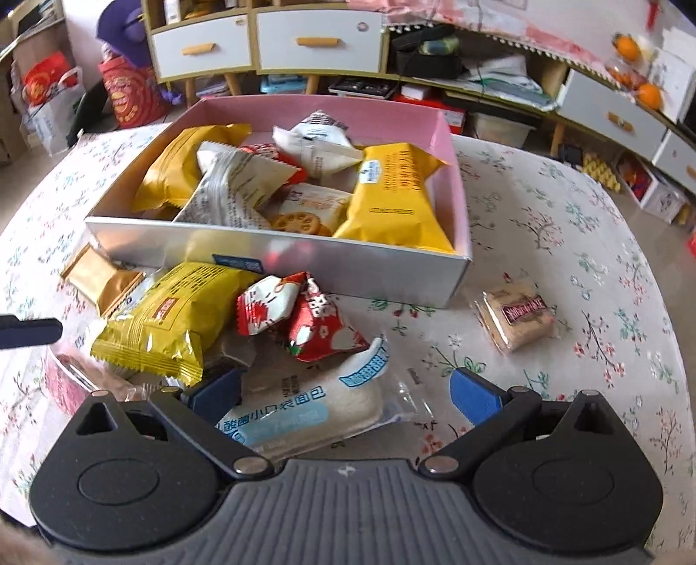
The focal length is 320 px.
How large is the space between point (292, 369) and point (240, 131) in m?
0.213

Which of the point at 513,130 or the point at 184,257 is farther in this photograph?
the point at 513,130

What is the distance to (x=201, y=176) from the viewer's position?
207 millimetres

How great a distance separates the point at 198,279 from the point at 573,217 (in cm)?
32.7

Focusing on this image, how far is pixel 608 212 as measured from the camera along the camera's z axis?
0.891 ft

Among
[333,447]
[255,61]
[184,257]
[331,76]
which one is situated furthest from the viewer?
[331,76]

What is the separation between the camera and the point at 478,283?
0.670ft

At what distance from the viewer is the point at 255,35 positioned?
698 mm

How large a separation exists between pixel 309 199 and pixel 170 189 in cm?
10.4

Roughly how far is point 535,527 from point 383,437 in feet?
0.389

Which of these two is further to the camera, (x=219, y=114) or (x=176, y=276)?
(x=219, y=114)

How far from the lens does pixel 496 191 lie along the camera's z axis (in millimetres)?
266

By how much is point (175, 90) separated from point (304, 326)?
125.5 cm

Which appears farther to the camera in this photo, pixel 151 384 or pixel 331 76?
pixel 331 76

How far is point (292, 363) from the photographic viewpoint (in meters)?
0.164

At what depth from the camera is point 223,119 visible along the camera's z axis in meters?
0.291

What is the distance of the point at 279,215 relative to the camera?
0.209 m

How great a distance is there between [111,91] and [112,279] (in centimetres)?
131.8

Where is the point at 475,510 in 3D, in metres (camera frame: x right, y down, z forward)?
(0.022, 0.035, 0.042)

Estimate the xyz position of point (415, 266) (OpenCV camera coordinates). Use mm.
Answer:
(36, -15, 162)

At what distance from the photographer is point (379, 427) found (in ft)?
0.491

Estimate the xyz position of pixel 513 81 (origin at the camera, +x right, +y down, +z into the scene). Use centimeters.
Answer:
(49.5, -63.3, 70.3)

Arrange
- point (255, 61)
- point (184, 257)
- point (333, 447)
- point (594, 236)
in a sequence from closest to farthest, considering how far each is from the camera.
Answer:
point (333, 447) → point (184, 257) → point (594, 236) → point (255, 61)
